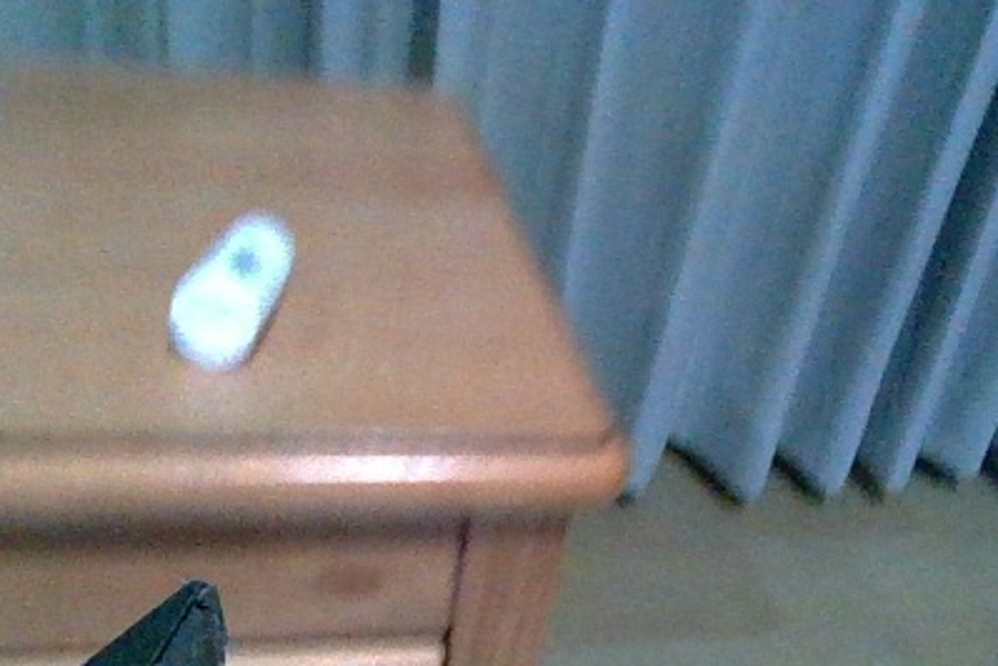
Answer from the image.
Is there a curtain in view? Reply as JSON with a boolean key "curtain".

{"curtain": true}

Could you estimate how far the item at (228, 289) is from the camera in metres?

0.332 m

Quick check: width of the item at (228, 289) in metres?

0.030 m

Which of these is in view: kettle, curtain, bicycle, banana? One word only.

Curtain

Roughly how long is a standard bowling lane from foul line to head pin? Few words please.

About 18 meters (60 feet)

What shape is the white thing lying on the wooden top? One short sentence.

It's an elongated oval with rounded ends.

